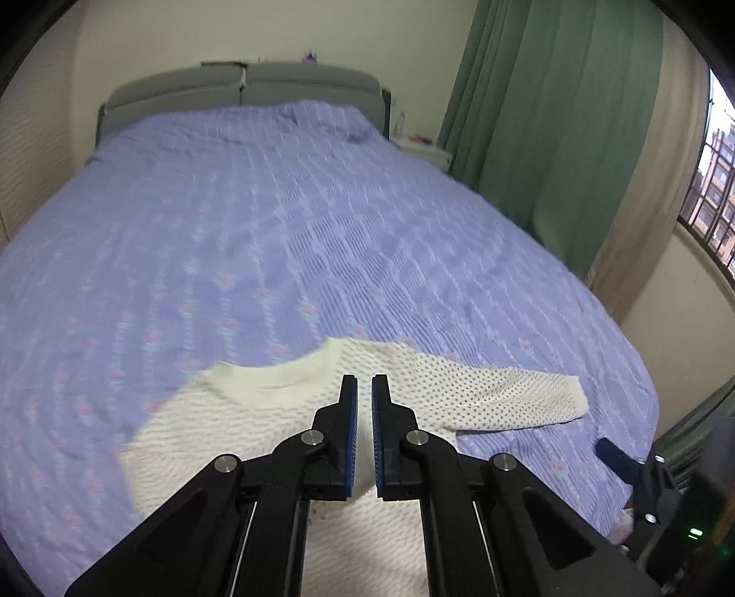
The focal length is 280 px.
Can you estimate how far the bed at pixel [285, 221] is from pixel [339, 95]?
=> approx. 1444 millimeters
If I'm looking through this camera, how far away is pixel [431, 258]?
=> approx. 505 millimeters
quick q: the green curtain at pixel [542, 138] under 3000 millimeters from the cam? Reply YES or NO.
=> YES
Distance between pixel [438, 333] and the green curtain at pixel [542, 138] please
=> approx. 1599 millimeters
Which is the far one, the bed at pixel [285, 221] or pixel [339, 95]?
=> pixel [339, 95]
